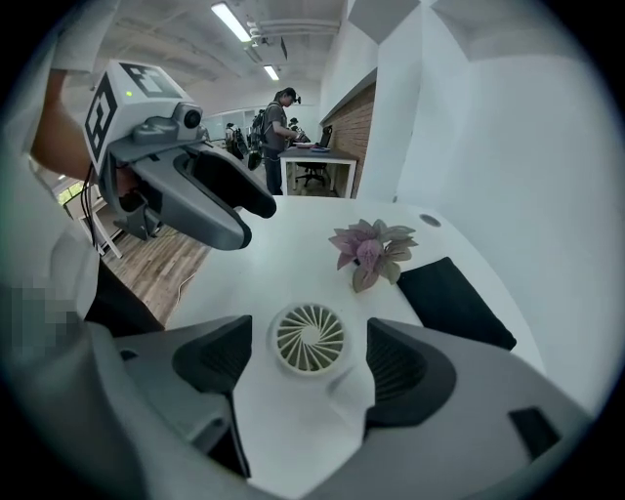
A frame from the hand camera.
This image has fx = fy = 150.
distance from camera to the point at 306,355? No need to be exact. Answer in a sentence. The distance from the camera to the point at 306,355 is 92 mm.
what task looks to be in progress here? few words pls Handling tabletop items with grippers
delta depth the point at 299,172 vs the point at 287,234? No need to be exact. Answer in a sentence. Along the optical axis, the point at 299,172 is offset behind the point at 287,234 by 3562 mm.
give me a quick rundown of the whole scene A white table holds a pinkish-purple and pale green flower, a dark flat item and a round piece with spiral slats between the near gripper's jaws. Another grey gripper with black-and-white markers and a camera reaches in from the left. Behind it is a bright room with wood-look flooring and a person standing at another desk.
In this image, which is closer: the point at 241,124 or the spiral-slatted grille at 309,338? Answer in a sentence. From the camera's viewpoint, the closer of the point at 241,124 and the spiral-slatted grille at 309,338 is the spiral-slatted grille at 309,338.
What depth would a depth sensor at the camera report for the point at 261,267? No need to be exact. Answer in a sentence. The camera sees the point at 261,267 at a depth of 209 mm.
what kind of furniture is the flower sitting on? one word Table
